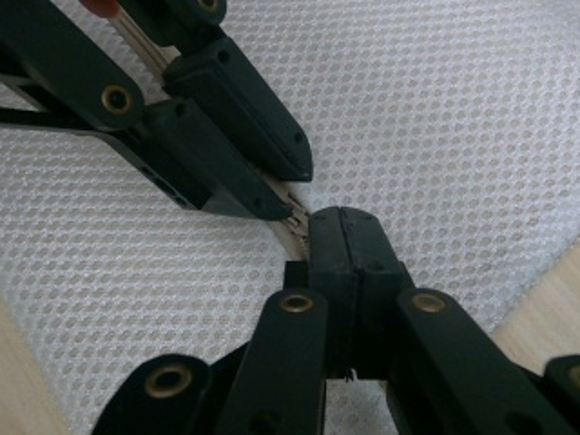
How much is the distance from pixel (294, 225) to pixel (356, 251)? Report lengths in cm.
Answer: 4
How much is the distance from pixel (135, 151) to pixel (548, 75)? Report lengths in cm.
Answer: 13
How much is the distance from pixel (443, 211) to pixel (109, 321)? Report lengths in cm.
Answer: 10
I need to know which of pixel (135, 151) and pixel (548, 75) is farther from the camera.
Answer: pixel (548, 75)
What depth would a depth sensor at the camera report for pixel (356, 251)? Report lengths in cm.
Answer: 7
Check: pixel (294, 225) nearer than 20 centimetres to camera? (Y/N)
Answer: Y
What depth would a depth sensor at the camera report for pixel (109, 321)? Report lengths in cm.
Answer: 11
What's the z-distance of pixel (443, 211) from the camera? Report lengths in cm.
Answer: 12
